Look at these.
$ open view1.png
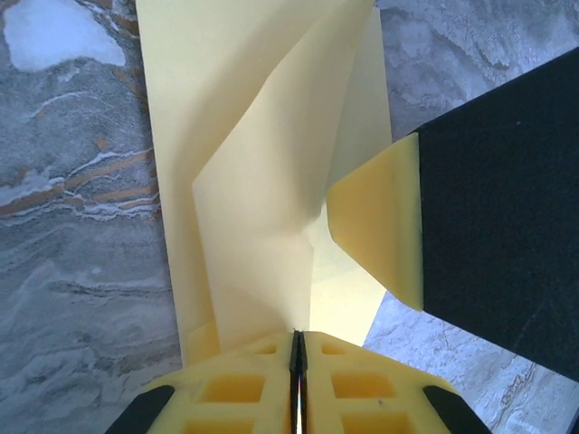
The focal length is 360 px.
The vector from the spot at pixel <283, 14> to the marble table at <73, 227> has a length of 8.6 centimeters.
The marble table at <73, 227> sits 7.6 centimeters from the camera.
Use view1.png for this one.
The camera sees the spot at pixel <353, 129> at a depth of 12.9 centimeters.
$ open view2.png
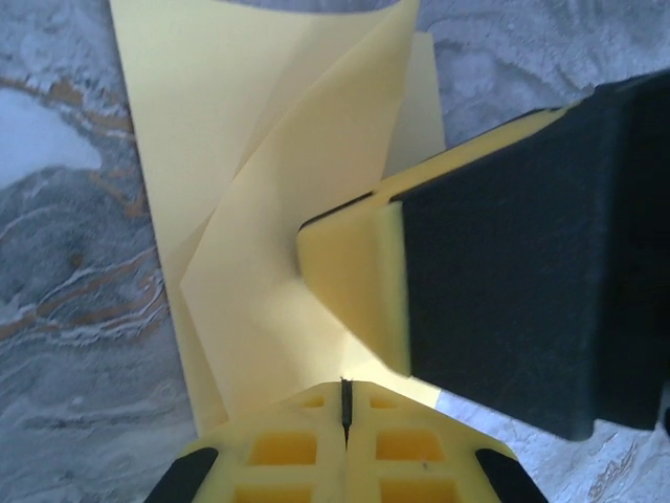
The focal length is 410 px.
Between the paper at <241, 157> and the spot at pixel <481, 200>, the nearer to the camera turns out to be the spot at pixel <481, 200>.
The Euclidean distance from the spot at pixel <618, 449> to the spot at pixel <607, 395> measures 18.3 centimeters.
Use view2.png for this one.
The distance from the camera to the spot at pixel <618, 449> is 21.0 centimeters.
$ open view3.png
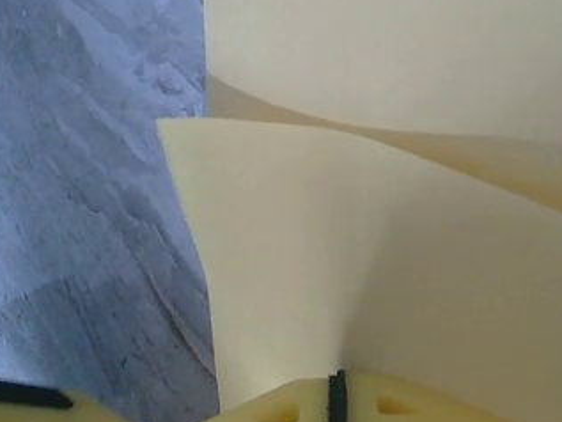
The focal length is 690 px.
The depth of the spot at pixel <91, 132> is 13.5 centimeters.
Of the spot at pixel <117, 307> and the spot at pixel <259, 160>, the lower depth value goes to the spot at pixel <259, 160>.
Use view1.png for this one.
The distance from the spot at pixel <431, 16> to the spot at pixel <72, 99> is 15.2 centimeters.
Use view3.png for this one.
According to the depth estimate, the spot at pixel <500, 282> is 7.4 centimeters from the camera.
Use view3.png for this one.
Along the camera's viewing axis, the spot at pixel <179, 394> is 13.4 centimeters out.
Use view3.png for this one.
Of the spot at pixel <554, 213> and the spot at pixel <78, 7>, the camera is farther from the spot at pixel <78, 7>.
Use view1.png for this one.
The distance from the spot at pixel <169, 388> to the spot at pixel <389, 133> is 11.8 centimeters.
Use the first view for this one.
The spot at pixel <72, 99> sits 7.6 centimeters from the camera.
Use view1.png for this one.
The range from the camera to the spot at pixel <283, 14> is 11.0 centimeters.
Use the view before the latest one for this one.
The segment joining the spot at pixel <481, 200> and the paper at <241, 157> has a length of 6.0 centimeters.
